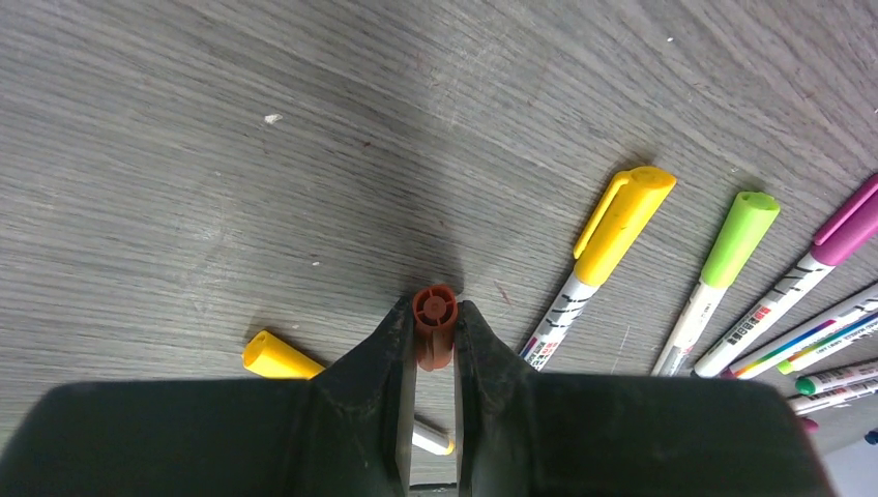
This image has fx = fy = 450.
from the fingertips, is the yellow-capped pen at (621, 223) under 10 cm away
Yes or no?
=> Yes
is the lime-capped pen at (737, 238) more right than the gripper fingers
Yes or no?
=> Yes
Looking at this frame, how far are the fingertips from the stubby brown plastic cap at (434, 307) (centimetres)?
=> 1.6 cm
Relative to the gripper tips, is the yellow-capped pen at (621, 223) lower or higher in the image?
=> Higher
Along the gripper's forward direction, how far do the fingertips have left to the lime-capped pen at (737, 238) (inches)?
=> 0.6 in
